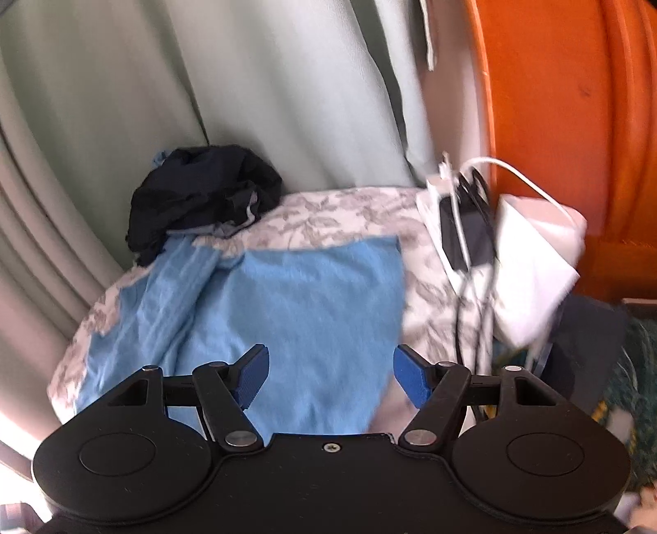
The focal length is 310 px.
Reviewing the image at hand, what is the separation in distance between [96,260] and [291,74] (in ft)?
1.65

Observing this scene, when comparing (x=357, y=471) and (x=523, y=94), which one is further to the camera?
(x=523, y=94)

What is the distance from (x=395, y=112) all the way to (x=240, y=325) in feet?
1.13

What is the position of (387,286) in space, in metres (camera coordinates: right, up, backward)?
(0.055, -0.011, -0.315)

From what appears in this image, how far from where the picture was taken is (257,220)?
20.48 inches

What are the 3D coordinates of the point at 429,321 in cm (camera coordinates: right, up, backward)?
(9.0, -4.3, -27.7)

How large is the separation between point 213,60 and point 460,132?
1.367 feet

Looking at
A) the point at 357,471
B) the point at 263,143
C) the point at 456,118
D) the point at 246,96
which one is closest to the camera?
the point at 357,471

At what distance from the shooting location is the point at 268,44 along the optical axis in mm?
346

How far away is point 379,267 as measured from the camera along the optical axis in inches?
13.16

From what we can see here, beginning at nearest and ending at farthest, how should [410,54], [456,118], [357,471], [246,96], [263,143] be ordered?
[357,471], [410,54], [456,118], [246,96], [263,143]

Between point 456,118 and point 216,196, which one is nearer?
point 456,118

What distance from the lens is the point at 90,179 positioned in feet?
1.57

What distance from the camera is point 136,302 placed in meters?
0.41

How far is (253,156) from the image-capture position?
19.33 inches

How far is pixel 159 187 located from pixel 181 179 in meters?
0.06

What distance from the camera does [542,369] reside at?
192 mm

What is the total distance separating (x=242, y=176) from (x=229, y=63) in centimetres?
20.2

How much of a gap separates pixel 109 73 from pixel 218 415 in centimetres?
73.2

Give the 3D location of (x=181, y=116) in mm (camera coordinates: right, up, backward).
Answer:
(-304, 316, -494)

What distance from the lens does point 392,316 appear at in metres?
0.29

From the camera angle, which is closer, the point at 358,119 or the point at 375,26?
the point at 375,26

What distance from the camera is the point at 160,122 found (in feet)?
1.70
